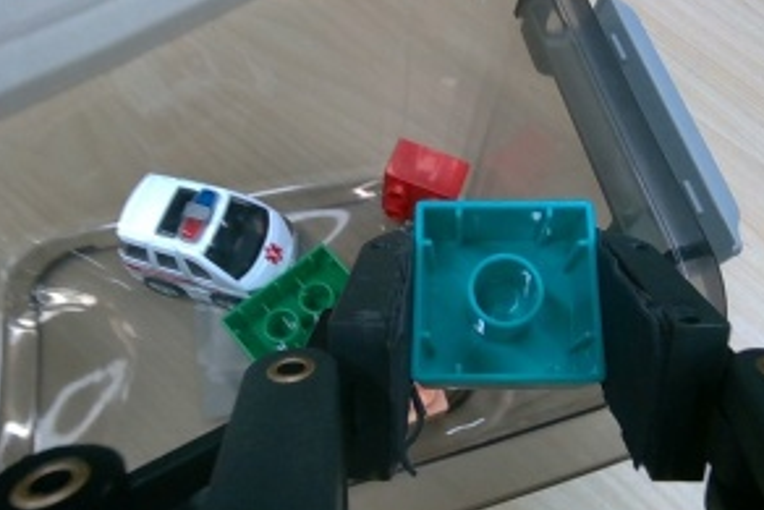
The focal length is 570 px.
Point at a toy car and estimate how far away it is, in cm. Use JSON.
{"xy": [208, 236], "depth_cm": 20.8}
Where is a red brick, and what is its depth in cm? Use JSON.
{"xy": [425, 176], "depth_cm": 23.1}
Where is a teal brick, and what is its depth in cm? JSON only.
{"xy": [503, 294], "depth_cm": 9.7}
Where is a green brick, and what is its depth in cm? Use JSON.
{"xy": [289, 302], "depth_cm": 21.7}
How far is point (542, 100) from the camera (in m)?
0.17
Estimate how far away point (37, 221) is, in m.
0.25
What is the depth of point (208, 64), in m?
0.29
